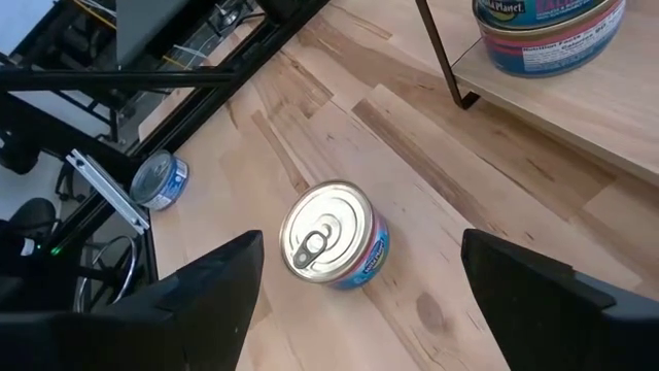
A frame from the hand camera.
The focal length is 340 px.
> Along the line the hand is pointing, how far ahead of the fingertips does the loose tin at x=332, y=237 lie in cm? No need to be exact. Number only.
13
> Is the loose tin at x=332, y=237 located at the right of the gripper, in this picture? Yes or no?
no
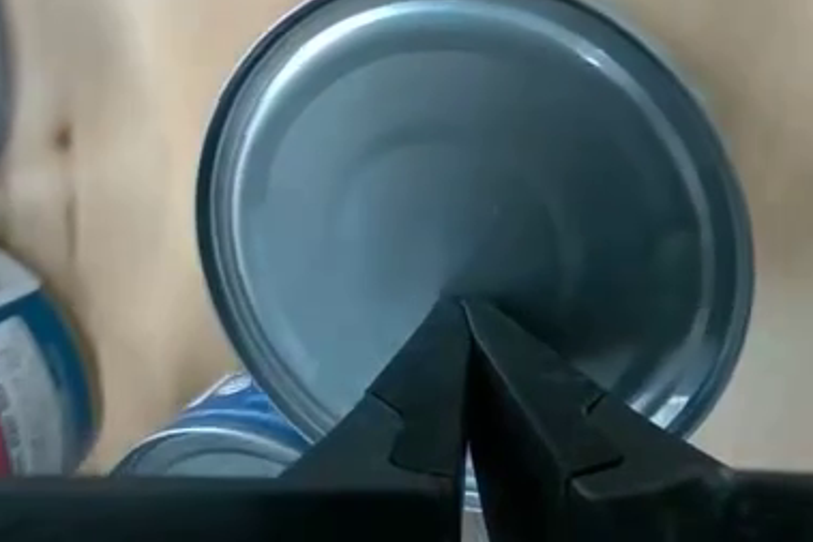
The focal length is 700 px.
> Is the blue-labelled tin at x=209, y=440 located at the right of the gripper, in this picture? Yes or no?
no
